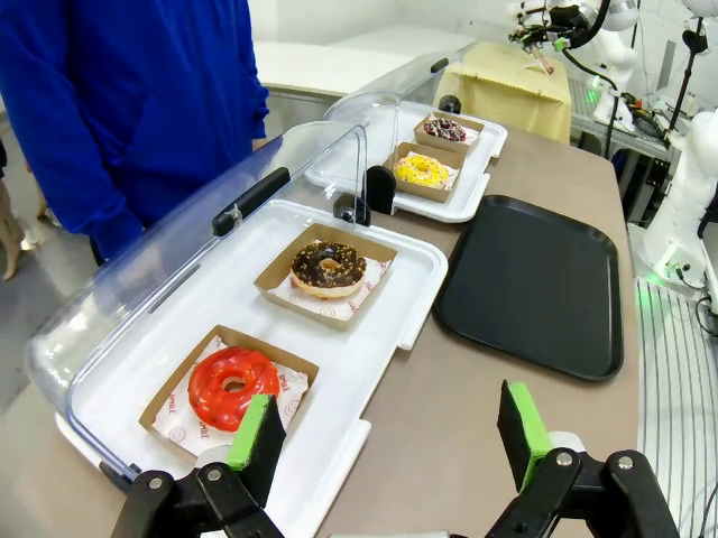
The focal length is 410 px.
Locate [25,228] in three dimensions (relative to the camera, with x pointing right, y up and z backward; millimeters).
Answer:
(-1874, 264, -1727)

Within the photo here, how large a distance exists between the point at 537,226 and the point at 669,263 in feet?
1.41

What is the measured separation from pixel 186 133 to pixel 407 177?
365 millimetres

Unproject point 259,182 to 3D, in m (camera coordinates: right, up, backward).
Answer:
(-0.083, 0.078, -0.330)

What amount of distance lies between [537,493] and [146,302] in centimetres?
26.6

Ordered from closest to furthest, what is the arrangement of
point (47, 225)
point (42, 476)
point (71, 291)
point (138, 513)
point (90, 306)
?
point (138, 513) → point (90, 306) → point (42, 476) → point (71, 291) → point (47, 225)

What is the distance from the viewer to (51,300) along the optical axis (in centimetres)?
145.0

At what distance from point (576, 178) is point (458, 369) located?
0.58 metres

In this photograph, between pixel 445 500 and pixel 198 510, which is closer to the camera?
pixel 198 510

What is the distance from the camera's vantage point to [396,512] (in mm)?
323

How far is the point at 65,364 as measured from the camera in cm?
22.4

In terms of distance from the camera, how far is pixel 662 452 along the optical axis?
1.516 feet

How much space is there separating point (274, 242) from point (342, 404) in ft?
0.89

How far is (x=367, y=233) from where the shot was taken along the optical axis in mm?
569

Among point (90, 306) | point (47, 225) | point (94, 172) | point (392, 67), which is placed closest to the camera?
point (90, 306)

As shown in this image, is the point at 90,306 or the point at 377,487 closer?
the point at 90,306

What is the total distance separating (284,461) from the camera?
13.73 inches

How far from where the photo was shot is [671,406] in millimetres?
521

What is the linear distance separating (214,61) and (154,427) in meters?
0.52

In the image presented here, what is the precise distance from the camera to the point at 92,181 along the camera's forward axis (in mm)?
455

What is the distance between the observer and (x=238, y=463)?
9.7 centimetres

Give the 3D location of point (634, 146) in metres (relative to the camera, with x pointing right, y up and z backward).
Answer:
(1.083, 0.507, -1.286)

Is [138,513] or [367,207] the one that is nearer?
[138,513]
